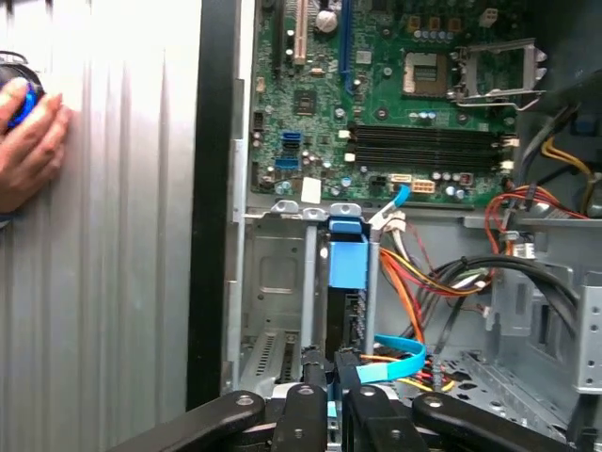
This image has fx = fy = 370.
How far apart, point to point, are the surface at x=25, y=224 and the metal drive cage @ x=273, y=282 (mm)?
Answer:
About 262 millimeters.
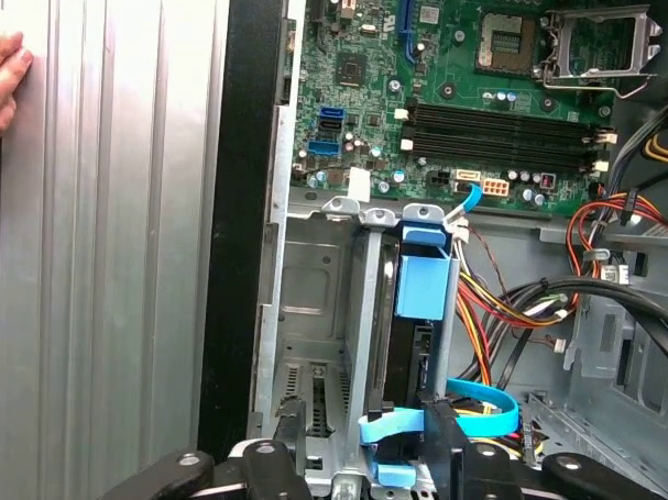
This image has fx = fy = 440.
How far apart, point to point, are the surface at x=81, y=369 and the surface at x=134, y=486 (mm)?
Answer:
About 303 millimeters.
